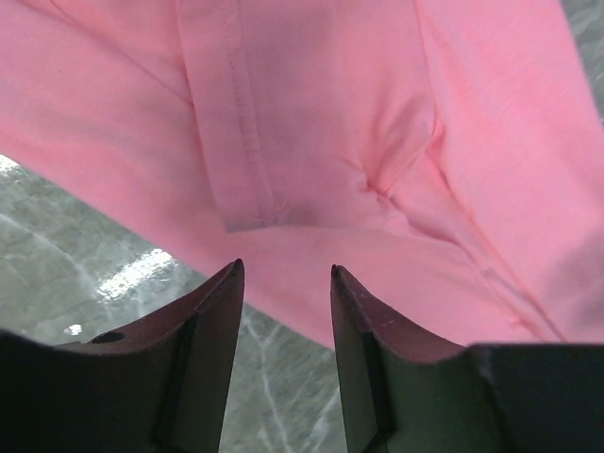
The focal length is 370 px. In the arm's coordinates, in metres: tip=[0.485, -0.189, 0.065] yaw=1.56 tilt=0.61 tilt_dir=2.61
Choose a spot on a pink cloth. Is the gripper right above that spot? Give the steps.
Pink cloth: at (411, 143)
Spot straight below the gripper: (260, 232)
Gap right in the image ≈ 0.078 m
Gap up in the image ≈ 0.043 m
Image right, in the arm's axes = (cos(yaw), sin(yaw)) = (cos(1.56), sin(1.56)) = (0.011, 1.000)
Image up, in the arm's axes = (-sin(yaw), cos(yaw)) = (-1.000, 0.011)
Move = gap right × image right + gap up × image up = 0.078 × (0.011, 1.000) + 0.043 × (-1.000, 0.011) = (-0.042, 0.078) m
Target = tip + move = (0.485, -0.189) + (-0.042, 0.078) = (0.443, -0.111) m
Distance to move = √((-0.042)² + 0.078²) = 0.089 m
Lined up (within 0.02 m)? 0.089 ≥ 0.02, so no
